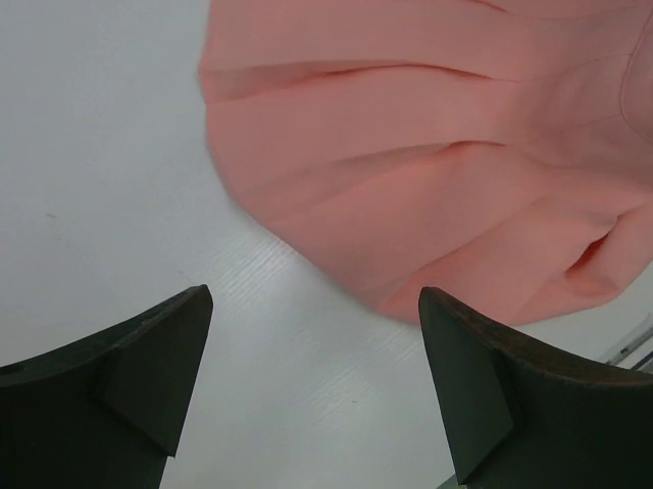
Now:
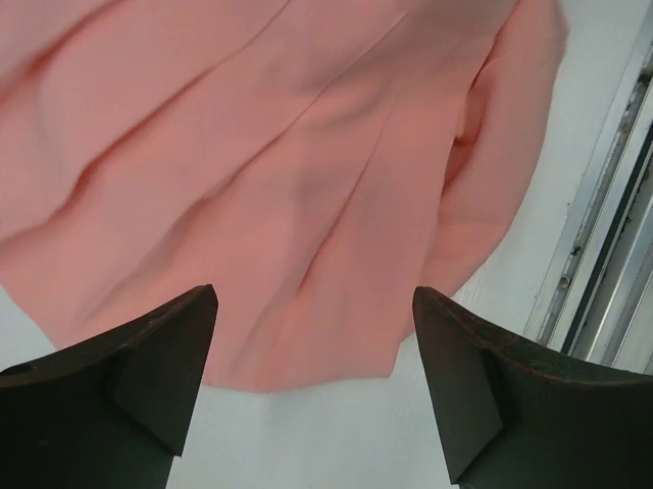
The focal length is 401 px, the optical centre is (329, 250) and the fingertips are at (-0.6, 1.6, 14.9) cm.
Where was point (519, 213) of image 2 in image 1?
[625, 292]
